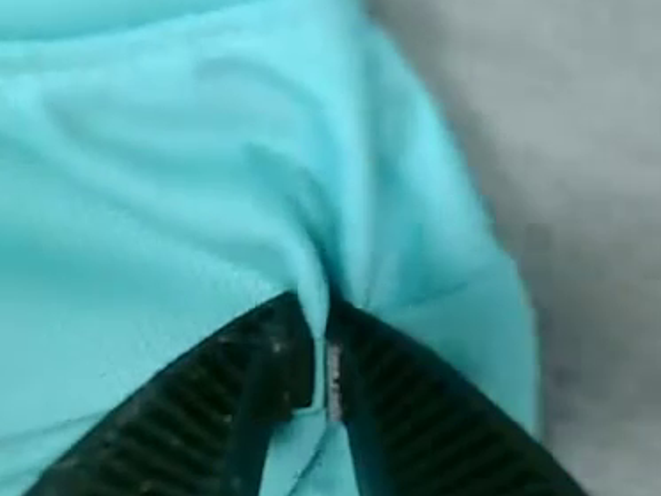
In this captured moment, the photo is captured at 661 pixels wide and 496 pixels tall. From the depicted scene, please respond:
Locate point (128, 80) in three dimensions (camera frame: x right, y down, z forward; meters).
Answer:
(-0.032, -0.026, 0.128)

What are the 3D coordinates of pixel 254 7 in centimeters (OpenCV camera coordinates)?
(-1.2, -3.7, 12.2)

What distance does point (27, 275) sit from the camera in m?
0.139

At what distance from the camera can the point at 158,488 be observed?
3.70 inches

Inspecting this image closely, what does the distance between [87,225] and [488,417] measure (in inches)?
2.87

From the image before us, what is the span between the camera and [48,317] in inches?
5.56

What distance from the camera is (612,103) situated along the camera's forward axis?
116 millimetres

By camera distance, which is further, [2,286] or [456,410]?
[2,286]

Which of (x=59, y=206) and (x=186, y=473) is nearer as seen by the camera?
(x=186, y=473)

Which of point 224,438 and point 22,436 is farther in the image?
point 22,436

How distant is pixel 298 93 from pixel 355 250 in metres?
0.027

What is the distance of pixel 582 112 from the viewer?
11.7 cm

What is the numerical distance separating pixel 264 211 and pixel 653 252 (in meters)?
0.062

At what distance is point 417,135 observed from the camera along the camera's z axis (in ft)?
0.407

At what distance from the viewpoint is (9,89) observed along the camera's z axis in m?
0.130

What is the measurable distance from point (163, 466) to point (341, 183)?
0.052 metres

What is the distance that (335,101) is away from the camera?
124 millimetres

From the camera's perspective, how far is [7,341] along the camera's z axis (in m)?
0.143

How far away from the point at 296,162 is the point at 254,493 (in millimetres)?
50

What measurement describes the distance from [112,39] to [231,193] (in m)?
0.030

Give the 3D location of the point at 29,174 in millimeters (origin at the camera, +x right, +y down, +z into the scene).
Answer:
(-49, -12, 134)
